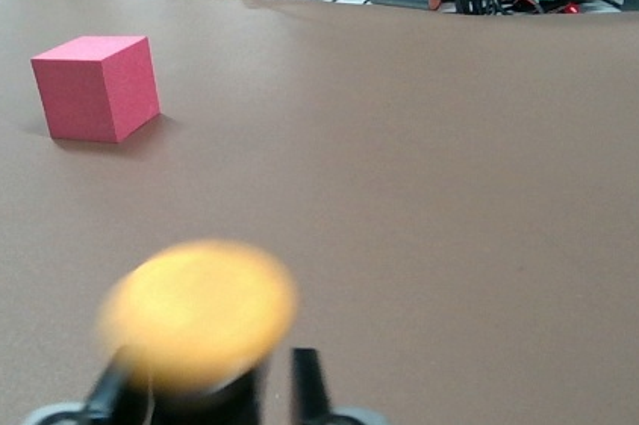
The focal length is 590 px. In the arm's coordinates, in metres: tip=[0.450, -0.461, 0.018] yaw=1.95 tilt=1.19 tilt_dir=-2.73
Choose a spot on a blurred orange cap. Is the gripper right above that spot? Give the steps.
Blurred orange cap: pixel (200, 297)
Going straight down, the gripper lands at: (216, 402)
Error right in the picture ≈ 0.004 m
Error up in the picture ≈ -0.019 m, ignoring height (the point only appears above the landing spot because of the viewpoint)
Picture right, in the arm's axes = (cos(yaw), sin(yaw)) = (cos(1.95), sin(1.95)) = (-0.370, 0.929)
Picture up, in the arm's axes = (-sin(yaw), cos(yaw)) = (-0.929, -0.370)
Move = error right · picture right + error up · picture up = 0.004 · (-0.370, 0.929) + (-0.019) · (-0.929, -0.370) = (0.016, 0.011) m
New position = tip + move = (0.450, -0.461) + (0.016, 0.011) = (0.466, -0.450) m
Length of the move = √(0.016² + 0.011²) = 0.019 m
Lined up (within 0.02 m)? 0.019 < 0.02, so yes
